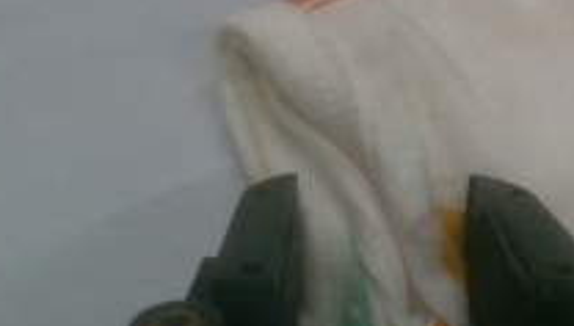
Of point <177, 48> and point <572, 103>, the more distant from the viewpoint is point <177, 48>.
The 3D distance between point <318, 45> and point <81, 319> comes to 6.0 centimetres.
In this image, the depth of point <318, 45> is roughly 9.1 centimetres.
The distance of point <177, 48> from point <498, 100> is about 6.7 centimetres.
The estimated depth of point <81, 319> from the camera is 10.1 centimetres.
